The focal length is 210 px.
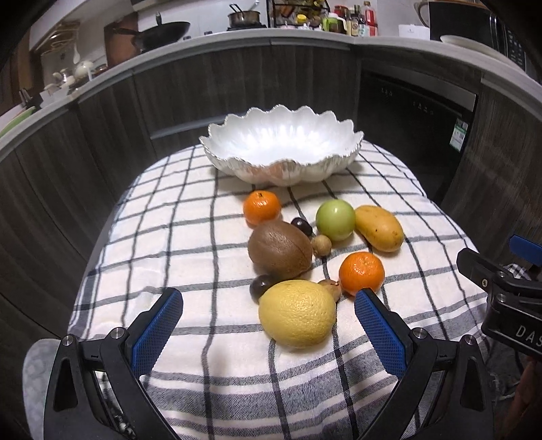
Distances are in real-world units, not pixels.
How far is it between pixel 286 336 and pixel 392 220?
0.176 m

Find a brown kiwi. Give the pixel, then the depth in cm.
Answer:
[279, 249], 18.6 cm

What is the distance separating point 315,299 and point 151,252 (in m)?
0.215

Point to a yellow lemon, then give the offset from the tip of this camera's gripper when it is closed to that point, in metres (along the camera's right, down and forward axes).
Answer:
[298,313], offset (0.021, 0.022, 0.003)

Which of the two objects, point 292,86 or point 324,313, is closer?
point 324,313

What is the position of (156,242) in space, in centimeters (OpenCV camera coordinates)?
(-15.3, 1.7, 25.6)

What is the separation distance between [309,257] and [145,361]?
16.5 centimetres

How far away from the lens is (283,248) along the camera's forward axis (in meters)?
0.186

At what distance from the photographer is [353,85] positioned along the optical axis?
29.42 inches

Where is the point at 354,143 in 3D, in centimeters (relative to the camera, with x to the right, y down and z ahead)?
(15.3, -15.6, 32.7)

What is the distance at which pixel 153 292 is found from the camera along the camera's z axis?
0.202 meters

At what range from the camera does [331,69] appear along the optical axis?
688 mm

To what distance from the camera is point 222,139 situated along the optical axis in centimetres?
38.1

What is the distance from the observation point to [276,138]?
439mm

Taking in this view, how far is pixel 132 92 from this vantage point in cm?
61.7

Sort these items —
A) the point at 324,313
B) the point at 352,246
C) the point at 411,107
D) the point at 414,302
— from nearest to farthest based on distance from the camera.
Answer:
1. the point at 324,313
2. the point at 414,302
3. the point at 352,246
4. the point at 411,107

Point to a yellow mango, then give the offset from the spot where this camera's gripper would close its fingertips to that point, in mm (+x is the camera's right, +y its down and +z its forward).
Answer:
[379, 228], offset (126, -36, 81)

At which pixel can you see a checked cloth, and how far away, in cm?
(190, 217), 28.8 cm

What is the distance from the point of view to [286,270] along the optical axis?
0.186 m

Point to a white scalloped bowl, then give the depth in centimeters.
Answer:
(346, 142), 35.2 centimeters

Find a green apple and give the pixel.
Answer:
(335, 220)

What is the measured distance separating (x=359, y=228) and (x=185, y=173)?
0.331 meters

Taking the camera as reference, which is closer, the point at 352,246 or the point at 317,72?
the point at 352,246
